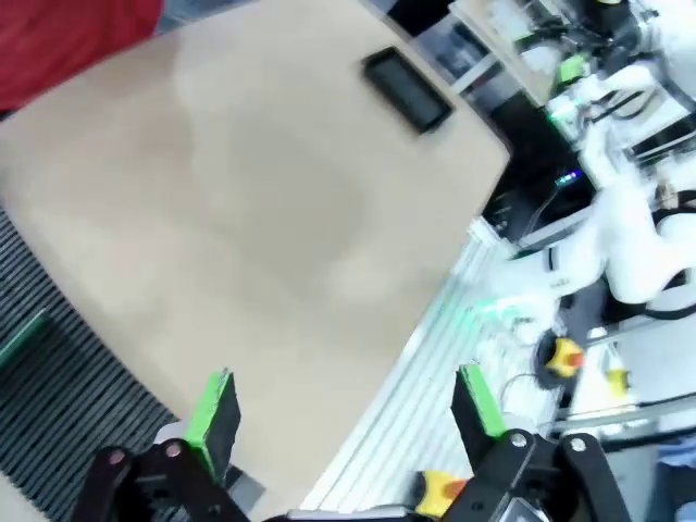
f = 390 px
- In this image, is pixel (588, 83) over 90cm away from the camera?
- yes
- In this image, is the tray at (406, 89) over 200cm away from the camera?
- no
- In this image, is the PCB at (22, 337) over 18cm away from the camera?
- yes
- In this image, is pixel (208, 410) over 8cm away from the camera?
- yes
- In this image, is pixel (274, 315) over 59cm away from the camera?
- no
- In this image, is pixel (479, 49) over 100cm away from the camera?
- yes
